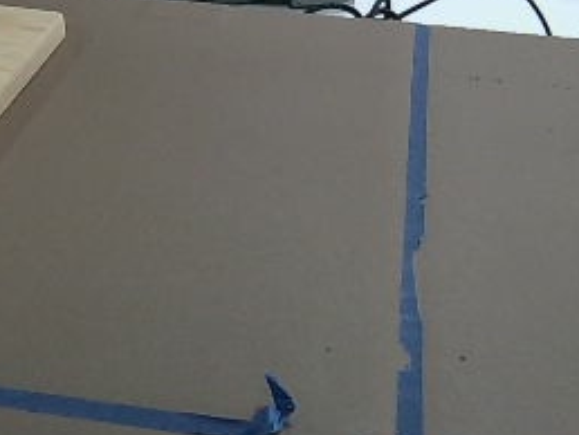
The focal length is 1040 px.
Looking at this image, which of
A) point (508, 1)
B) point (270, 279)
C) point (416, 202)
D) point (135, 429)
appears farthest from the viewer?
point (508, 1)

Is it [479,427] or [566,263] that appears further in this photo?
[566,263]

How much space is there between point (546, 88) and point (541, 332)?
236mm

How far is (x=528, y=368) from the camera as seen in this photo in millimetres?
435

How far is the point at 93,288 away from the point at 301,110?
0.20 metres

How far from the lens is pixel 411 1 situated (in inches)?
39.98

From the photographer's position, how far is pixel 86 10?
70.5 centimetres

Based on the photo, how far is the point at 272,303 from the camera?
1.500ft

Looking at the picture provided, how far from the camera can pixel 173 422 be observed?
0.40 meters

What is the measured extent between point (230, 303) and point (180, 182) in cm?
10.0

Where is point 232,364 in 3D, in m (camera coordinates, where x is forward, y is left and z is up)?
(0.423, 0.023, -0.059)

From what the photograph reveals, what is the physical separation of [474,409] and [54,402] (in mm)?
162

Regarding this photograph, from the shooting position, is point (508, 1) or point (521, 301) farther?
point (508, 1)

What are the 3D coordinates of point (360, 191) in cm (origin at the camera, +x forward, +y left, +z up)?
(53.5, -3.6, 1.3)

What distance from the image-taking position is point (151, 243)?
48.7cm

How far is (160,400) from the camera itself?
40.4 cm

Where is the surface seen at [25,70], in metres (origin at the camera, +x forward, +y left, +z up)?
(0.600, 0.155, 0.086)

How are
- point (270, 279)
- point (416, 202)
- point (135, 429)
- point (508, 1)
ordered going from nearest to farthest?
point (135, 429), point (270, 279), point (416, 202), point (508, 1)

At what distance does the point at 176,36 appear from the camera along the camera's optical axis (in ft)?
2.22

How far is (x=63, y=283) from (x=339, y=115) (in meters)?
0.21

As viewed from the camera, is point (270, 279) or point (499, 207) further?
point (499, 207)

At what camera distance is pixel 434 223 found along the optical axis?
1.695ft

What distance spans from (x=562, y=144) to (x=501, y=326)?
0.568 ft
